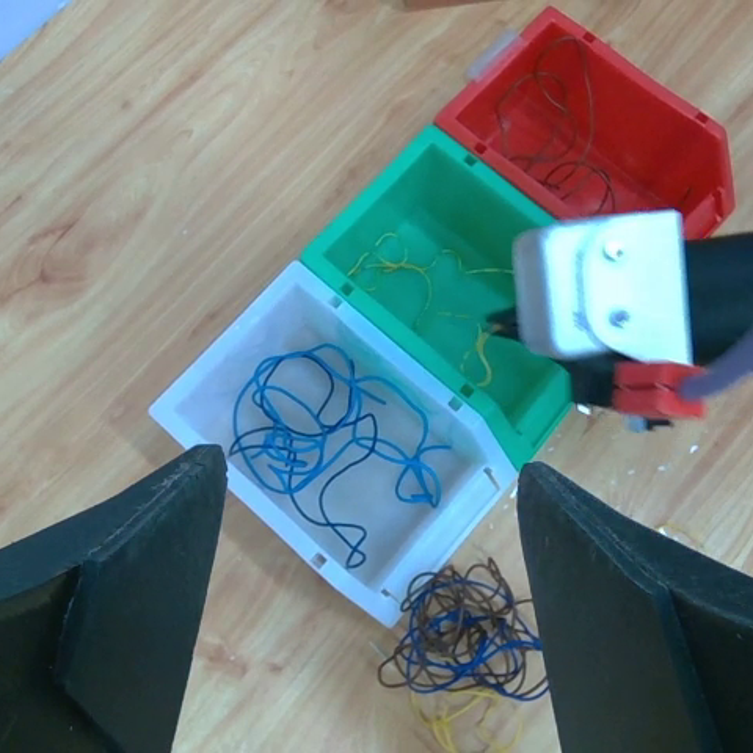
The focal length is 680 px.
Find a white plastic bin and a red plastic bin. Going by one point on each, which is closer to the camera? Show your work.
White plastic bin: pixel (298, 317), depth ≈ 42.7 cm
Red plastic bin: pixel (570, 121), depth ≈ 48.4 cm
Depths: 42.7 < 48.4
Answer: white plastic bin
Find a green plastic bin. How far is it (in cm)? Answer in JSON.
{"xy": [408, 254], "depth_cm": 47.5}
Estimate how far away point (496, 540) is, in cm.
43.5
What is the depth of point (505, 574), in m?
0.43
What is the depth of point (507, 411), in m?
0.45
